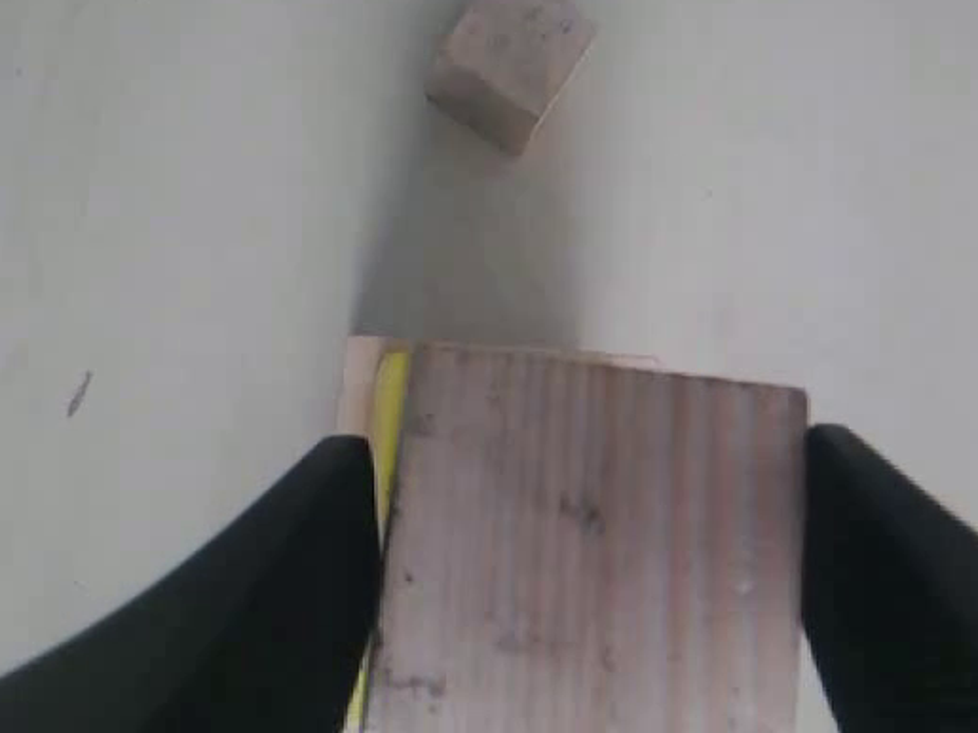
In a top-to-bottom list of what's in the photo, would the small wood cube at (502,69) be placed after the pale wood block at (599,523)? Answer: No
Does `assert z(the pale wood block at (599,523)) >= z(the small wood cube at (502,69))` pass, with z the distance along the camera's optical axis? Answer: No
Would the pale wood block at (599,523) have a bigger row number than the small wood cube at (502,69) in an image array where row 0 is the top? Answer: Yes
